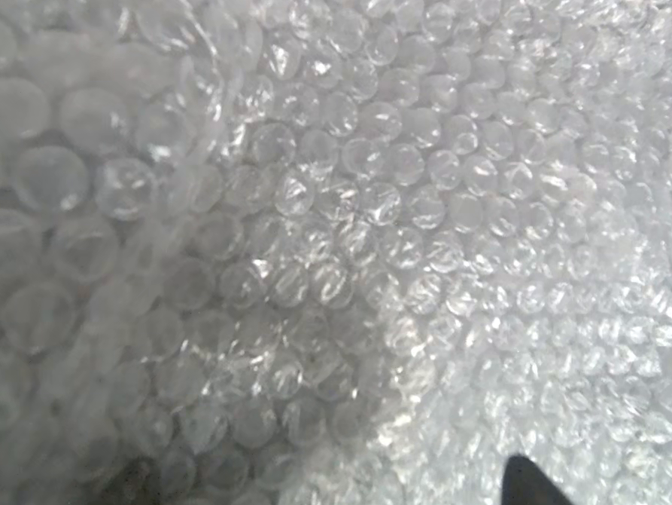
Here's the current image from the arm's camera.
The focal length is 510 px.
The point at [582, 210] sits 13.8 cm from the camera.
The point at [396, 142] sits 11.0 cm from the camera.
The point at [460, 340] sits 12.6 cm from the camera.
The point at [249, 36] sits 9.2 cm from the camera.
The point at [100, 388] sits 9.4 cm from the camera.
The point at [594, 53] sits 13.9 cm from the camera.
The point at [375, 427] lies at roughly 11.8 cm from the camera.
